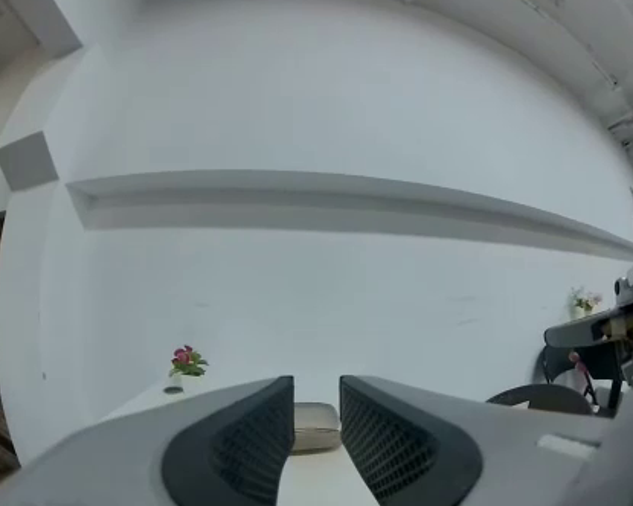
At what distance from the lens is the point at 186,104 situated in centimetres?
74.6

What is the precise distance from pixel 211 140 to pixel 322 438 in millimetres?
923

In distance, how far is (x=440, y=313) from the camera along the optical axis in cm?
88.5

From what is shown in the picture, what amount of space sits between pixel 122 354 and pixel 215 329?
414 mm

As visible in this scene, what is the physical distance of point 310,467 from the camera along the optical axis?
339 millimetres

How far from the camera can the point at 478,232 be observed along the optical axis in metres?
0.995

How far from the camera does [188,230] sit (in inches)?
32.38

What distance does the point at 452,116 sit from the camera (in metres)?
0.901

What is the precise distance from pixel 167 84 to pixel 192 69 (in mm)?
130

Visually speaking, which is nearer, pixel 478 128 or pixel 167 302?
pixel 167 302

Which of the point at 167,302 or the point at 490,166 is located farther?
the point at 490,166

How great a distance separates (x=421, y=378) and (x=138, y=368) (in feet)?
3.712

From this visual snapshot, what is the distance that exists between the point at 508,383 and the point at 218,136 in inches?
67.24

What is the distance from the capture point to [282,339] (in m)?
0.788

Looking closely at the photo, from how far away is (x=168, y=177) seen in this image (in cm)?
72.9

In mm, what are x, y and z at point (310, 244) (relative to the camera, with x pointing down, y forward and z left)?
(-32, 873, 23)

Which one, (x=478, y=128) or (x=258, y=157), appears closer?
(x=258, y=157)

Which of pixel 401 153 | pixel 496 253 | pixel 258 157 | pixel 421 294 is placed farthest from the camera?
pixel 496 253

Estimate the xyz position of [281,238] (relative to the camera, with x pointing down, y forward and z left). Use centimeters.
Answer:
(-5.6, 86.3, 13.3)

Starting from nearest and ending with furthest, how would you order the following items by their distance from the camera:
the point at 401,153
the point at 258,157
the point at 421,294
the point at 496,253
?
the point at 258,157 < the point at 401,153 < the point at 421,294 < the point at 496,253

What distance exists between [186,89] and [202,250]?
67.1 cm

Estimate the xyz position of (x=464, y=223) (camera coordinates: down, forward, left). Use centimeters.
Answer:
(-15.0, 99.3, -70.9)

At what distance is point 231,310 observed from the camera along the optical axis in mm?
786
